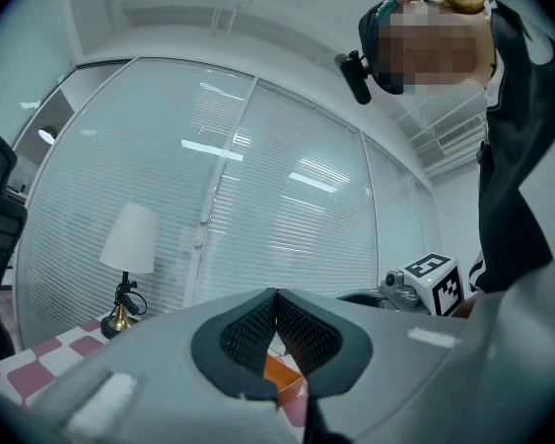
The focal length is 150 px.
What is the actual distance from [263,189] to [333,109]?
3.670 feet

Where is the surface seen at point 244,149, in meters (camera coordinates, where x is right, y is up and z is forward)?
(-0.166, 0.375, 0.704)

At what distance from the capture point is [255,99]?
0.817m

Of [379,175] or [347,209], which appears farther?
[379,175]

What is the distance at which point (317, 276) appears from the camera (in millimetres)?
716

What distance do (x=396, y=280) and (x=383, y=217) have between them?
1.132 m

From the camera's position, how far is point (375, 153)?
4.151ft

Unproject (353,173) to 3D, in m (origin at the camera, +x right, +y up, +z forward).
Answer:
(0.570, 0.359, 1.016)

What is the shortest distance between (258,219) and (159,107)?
834 millimetres

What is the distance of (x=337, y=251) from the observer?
79.7 cm

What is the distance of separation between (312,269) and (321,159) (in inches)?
26.77

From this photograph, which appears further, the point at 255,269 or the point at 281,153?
the point at 281,153

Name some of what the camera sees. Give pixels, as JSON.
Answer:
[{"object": "orange box", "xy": [276, 370]}]

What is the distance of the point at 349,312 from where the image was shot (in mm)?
70

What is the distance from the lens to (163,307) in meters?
0.436

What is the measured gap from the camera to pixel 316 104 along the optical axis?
1.037 meters

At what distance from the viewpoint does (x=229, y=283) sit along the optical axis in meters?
0.552

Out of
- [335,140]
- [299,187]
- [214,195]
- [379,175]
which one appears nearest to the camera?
[214,195]
